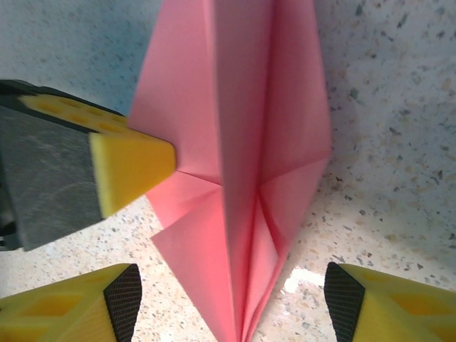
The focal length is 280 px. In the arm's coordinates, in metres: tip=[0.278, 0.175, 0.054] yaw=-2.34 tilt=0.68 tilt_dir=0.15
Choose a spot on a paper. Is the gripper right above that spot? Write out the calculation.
Paper: pixel (265, 167)
Where the gripper would land: (276, 247)
Gap right in the picture ≈ -0.005 m
Gap up in the picture ≈ 0.034 m
Picture right, in the arm's axes = (cos(yaw), sin(yaw)) = (cos(-2.34), sin(-2.34)) = (-0.696, -0.718)
Picture up, in the arm's axes = (-sin(yaw), cos(yaw)) = (0.718, -0.696)
Move = gap right * picture right + gap up * picture up = -0.005 * (-0.696, -0.718) + 0.034 * (0.718, -0.696) = (0.028, -0.020) m
Target = tip + move = (0.278, 0.175) + (0.028, -0.020) = (0.306, 0.155) m
Distance to move = sqrt(0.028^2 + (-0.020)^2) = 0.034 m
Lined up (within 0.02 m)? 0.034 >= 0.02, so no
